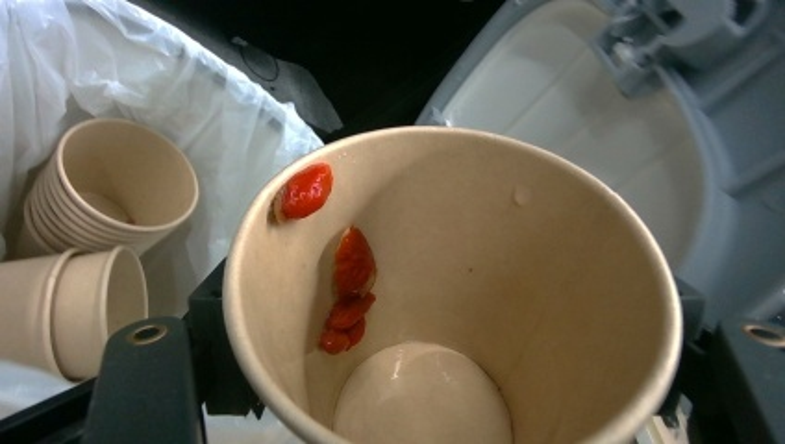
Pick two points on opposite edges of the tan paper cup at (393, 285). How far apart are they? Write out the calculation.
Physical size ≈ 7.6 cm
Edge pixels: (224, 285), (672, 285)
Size in pixels = 672 − 224 = 448 px
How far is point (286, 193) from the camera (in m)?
0.082
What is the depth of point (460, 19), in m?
1.475
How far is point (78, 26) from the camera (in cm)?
18.9
